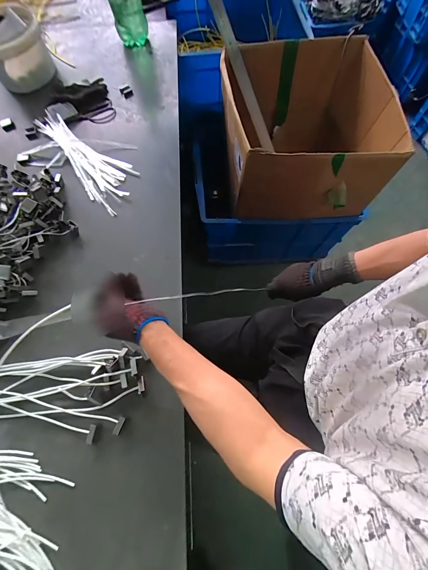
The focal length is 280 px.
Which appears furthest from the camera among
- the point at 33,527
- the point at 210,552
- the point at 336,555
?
the point at 210,552

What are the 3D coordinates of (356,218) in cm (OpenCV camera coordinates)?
(52.8, -24.6, 102.7)

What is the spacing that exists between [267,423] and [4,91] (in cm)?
106.9

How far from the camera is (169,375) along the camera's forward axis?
39.9 centimetres

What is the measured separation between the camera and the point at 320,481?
0.248 meters

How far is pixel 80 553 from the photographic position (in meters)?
0.475

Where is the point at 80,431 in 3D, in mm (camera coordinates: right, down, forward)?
(-259, 283, 535)

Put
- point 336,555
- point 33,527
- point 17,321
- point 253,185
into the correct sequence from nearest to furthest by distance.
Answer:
point 336,555
point 33,527
point 17,321
point 253,185

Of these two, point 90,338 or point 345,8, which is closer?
point 90,338

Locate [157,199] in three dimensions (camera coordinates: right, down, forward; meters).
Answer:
(-0.144, -0.219, 0.709)

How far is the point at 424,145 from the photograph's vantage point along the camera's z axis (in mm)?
1450

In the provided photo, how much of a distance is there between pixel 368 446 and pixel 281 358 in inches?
10.29

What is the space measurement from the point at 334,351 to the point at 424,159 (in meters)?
1.606

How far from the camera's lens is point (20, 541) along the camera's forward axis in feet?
1.545

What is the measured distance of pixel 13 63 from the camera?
71.8 centimetres

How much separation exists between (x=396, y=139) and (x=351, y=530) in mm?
1006

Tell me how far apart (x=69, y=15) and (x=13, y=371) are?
104.2cm

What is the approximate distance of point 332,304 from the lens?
0.548 meters

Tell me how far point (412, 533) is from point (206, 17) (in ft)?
4.357

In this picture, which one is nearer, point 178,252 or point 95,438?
point 95,438

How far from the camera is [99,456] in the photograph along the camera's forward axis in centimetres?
53.1

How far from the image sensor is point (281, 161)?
748 millimetres
